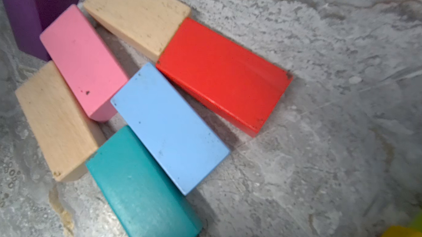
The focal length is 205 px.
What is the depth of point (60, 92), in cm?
11.1
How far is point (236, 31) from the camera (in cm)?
11.4
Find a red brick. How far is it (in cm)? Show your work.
Location: (223, 72)
Edges: (171, 40), (274, 107)
Size in pixels = sqrt((274 - 171)**2 + (107 - 40)**2) = 123 px
Physical size ~ 6.0 cm
Depth = focal length * physical size / size in pixels = 205 * 6.0 / 123 = 10.0 cm
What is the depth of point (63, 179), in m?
0.108
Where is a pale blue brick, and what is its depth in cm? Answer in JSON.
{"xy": [171, 127], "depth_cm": 9.8}
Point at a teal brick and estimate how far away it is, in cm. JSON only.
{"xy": [141, 195], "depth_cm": 9.4}
